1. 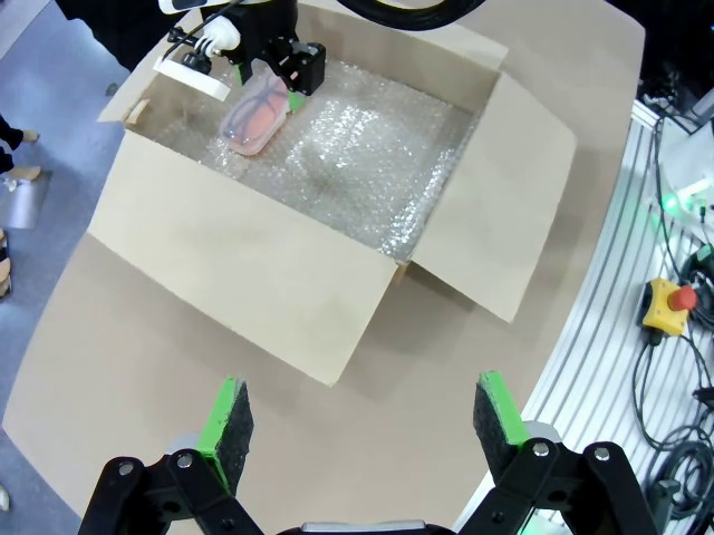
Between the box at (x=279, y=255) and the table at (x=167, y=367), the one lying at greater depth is the table.
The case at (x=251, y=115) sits 46 cm from the camera.
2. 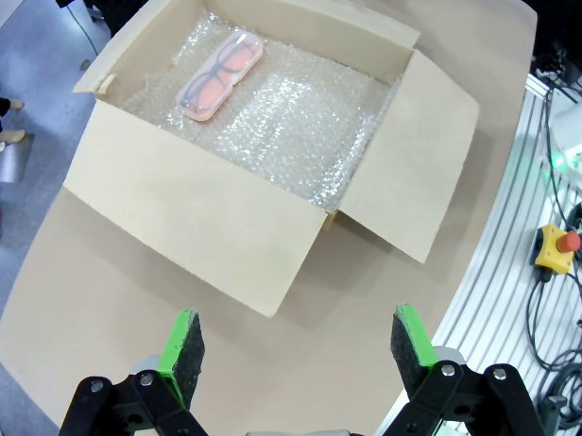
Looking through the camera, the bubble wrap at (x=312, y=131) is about 47 cm away.
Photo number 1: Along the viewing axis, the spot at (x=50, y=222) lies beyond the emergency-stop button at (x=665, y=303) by 96 cm.
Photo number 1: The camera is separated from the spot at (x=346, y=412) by 42 cm.
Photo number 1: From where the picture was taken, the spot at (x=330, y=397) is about 42 cm away.
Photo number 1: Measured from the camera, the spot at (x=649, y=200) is 62 cm away.
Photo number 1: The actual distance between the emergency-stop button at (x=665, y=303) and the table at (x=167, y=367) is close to 74 cm.
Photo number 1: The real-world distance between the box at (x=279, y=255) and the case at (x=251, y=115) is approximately 22 cm.
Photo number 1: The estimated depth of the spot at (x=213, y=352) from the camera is 43 cm.
